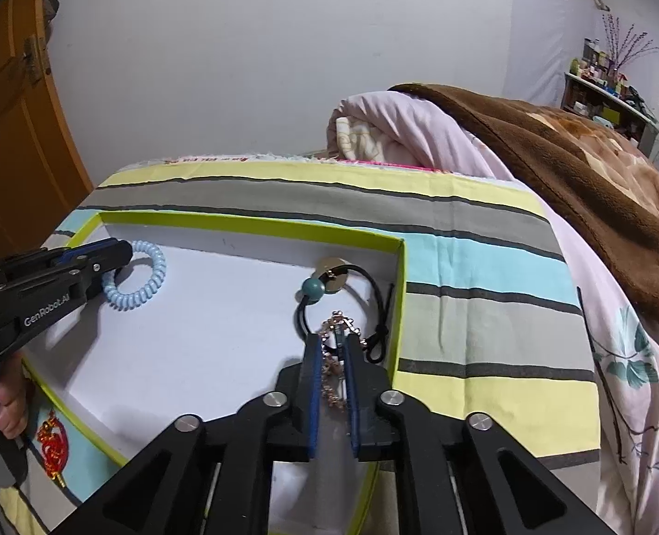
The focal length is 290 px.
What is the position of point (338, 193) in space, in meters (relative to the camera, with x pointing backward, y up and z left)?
(-0.239, 0.064, -0.008)

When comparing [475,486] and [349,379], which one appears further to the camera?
[349,379]

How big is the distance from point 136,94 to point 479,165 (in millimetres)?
1206

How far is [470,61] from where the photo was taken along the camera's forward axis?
1.022m

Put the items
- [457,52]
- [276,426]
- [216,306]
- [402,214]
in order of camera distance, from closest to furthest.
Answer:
[276,426], [216,306], [402,214], [457,52]

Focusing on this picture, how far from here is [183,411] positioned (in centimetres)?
11.9

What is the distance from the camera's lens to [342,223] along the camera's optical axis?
212mm

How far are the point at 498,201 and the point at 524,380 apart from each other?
0.169 meters

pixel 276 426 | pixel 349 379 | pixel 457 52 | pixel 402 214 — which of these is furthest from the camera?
pixel 457 52

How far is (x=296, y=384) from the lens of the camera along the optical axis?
8.7 cm

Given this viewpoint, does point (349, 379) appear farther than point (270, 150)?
No

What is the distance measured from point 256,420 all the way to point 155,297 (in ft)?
0.478

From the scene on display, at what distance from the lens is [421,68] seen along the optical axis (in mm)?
1028

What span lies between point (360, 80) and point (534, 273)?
1181 mm

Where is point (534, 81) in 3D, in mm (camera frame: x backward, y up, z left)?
(-1133, 1165, -1269)

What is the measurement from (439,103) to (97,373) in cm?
57.7

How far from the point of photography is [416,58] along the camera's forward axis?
98.6 centimetres

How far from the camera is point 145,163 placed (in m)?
0.340

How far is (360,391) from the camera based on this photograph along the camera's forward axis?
8.4 cm

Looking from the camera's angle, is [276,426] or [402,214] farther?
[402,214]

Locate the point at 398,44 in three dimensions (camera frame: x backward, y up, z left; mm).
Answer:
(-924, 968, -298)

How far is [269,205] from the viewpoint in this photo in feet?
0.766

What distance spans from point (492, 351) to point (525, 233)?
11.9 cm
